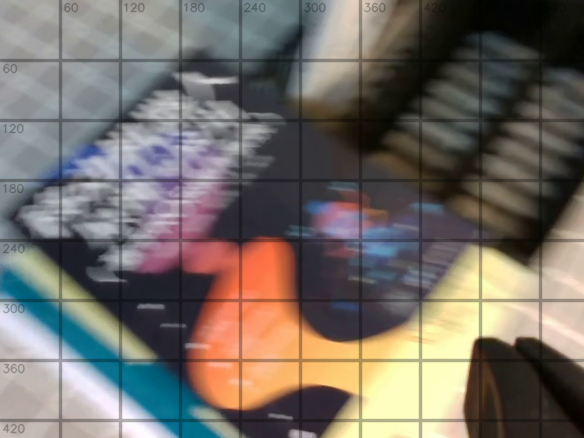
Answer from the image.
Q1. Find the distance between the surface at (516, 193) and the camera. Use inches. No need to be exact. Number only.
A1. 16

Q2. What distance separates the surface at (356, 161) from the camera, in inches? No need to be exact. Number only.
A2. 14

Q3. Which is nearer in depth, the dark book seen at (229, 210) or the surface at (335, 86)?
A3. dark book seen at (229, 210)

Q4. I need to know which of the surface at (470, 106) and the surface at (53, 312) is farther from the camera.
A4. surface at (470, 106)

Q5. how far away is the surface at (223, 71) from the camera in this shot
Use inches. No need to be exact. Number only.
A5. 15

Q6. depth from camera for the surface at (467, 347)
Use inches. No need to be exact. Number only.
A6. 13

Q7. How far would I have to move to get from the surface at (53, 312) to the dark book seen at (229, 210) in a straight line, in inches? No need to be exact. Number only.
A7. 5

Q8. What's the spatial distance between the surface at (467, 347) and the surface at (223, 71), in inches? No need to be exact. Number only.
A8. 10

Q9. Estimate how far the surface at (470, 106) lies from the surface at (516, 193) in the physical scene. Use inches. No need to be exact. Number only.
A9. 3

